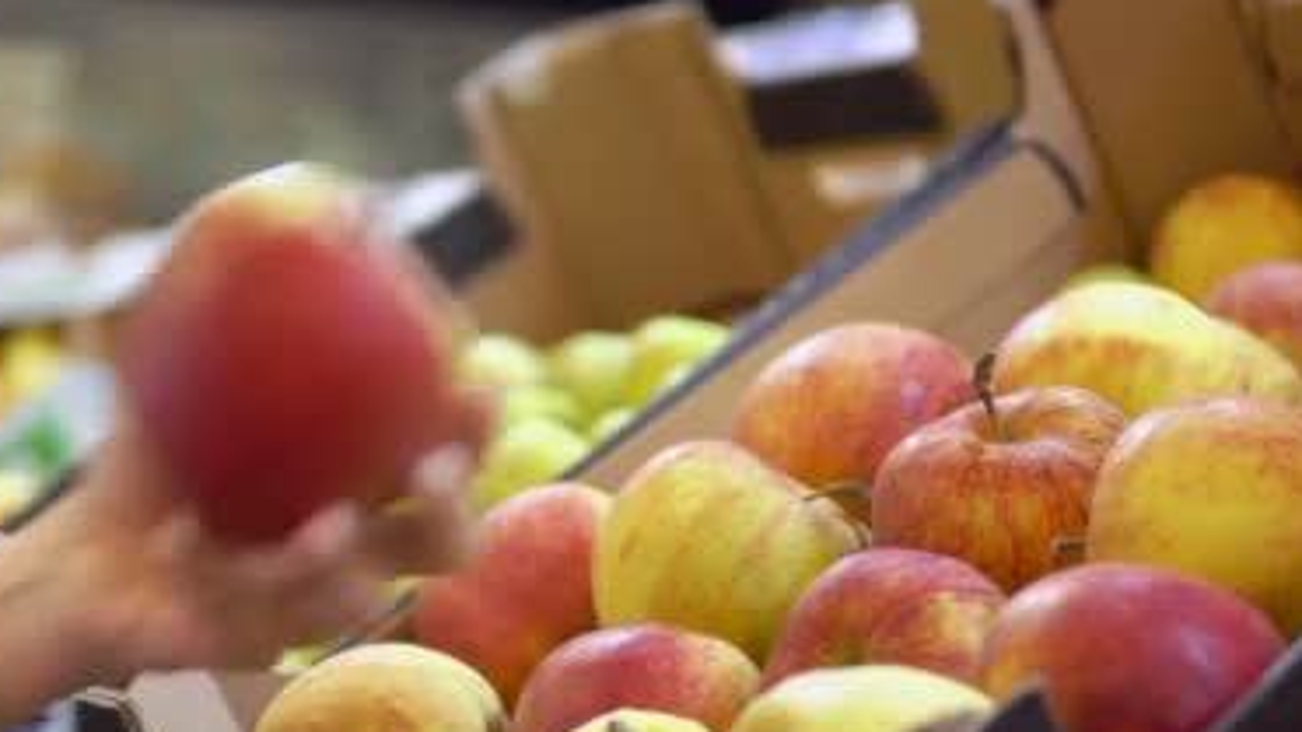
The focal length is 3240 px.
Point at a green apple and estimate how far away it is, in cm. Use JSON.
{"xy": [1139, 348], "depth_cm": 91.4}
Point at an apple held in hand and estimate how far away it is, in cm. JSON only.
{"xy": [288, 355], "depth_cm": 68.7}
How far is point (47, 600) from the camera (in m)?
0.781
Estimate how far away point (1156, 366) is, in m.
0.909
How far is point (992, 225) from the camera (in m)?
1.079
